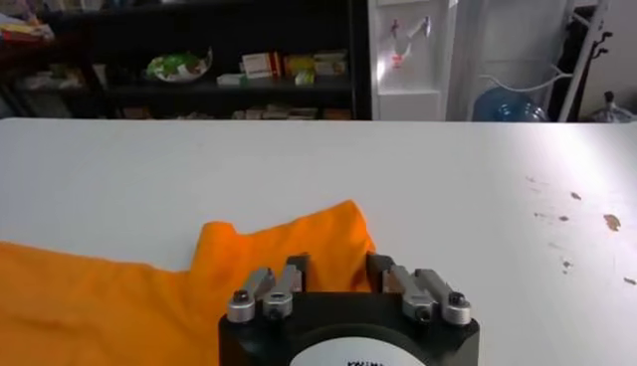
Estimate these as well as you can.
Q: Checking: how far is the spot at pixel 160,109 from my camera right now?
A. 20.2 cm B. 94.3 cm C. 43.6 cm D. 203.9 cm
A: D
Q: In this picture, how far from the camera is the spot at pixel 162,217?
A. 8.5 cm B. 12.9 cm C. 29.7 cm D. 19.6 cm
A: C
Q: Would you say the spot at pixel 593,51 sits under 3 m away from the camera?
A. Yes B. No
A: A
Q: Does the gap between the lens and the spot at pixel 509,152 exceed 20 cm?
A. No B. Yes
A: B
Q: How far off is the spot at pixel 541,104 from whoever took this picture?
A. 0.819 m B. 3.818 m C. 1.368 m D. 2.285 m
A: C
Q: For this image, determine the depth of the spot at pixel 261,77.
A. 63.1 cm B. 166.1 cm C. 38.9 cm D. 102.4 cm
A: B
